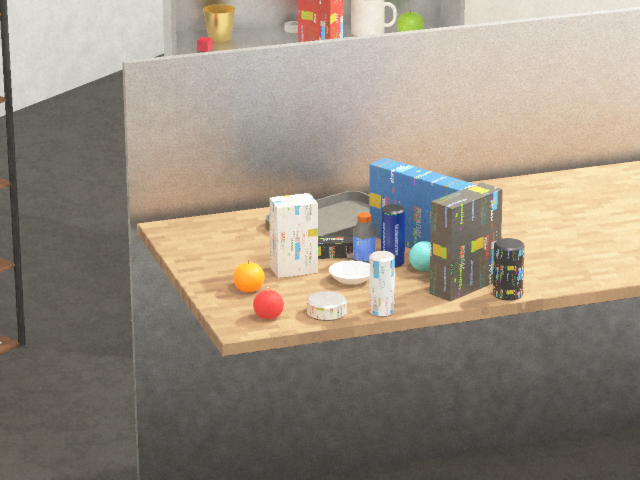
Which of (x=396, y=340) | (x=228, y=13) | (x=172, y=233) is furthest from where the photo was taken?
(x=228, y=13)

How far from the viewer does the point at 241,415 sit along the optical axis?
5935mm

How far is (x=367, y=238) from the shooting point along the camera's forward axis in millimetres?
5355

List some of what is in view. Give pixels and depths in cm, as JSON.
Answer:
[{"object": "can", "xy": [508, 269], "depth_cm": 517.6}]

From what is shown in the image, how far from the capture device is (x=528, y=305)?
5.213m

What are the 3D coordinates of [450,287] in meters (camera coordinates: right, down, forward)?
(0.280, 0.102, 5.190)

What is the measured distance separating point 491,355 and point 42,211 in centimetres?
214.9

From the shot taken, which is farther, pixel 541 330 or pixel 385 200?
pixel 541 330

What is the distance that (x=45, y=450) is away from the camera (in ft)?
20.377

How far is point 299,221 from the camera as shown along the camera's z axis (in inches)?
208.22

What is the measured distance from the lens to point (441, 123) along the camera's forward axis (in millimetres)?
5819

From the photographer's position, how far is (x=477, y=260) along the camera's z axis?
17.162 feet

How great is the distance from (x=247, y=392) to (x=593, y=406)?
0.952 m

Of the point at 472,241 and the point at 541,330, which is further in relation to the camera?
the point at 541,330

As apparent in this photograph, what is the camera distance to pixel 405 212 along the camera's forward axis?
5458mm

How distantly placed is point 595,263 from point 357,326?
62.8cm

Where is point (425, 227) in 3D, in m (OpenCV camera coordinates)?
(0.237, -0.028, 5.432)

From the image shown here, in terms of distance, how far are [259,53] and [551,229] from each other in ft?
2.589
